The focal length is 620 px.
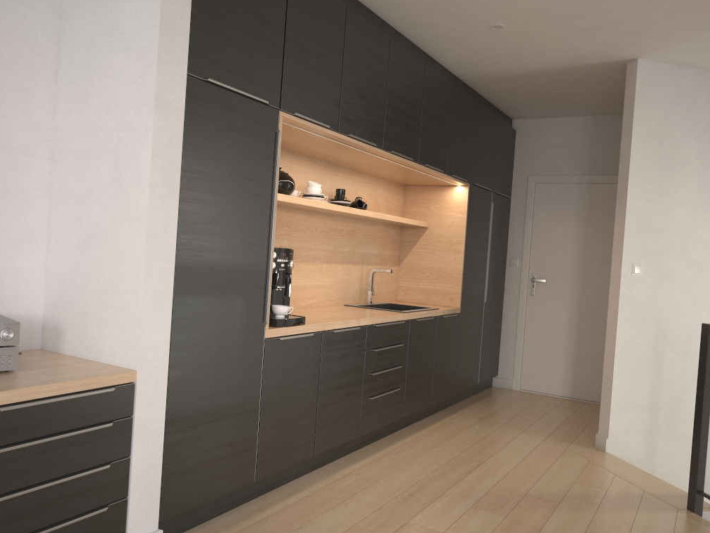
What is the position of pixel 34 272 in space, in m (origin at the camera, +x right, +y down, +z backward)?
(-1.33, 0.02, -2.58)

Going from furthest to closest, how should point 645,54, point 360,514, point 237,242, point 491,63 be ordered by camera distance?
1. point 491,63
2. point 645,54
3. point 360,514
4. point 237,242

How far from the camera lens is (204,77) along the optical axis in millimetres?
2522

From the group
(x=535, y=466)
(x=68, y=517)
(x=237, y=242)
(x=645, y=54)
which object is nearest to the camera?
(x=68, y=517)

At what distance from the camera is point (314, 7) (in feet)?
10.3

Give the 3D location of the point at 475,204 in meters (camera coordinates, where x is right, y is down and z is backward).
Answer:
(1.04, -0.54, -5.37)

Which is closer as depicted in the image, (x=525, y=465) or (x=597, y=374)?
(x=525, y=465)

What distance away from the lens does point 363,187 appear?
4874 mm

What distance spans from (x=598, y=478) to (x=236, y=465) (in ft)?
7.26

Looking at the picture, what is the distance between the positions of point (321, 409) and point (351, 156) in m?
1.63

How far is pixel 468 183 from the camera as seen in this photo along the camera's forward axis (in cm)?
519

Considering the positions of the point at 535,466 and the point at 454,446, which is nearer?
the point at 535,466

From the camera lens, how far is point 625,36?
3.86m

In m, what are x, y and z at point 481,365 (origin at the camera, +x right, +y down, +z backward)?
(1.18, 0.93, -5.82)

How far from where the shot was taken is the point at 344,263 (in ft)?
15.5

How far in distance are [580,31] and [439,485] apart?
9.29ft

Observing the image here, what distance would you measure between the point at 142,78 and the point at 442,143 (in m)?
2.74

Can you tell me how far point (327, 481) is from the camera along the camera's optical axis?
338 centimetres

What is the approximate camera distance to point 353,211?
4.26m

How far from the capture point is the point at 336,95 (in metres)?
3.37

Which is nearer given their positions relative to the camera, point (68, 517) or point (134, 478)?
point (68, 517)

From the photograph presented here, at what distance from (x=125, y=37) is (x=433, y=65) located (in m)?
2.65

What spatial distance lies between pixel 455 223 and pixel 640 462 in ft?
7.43
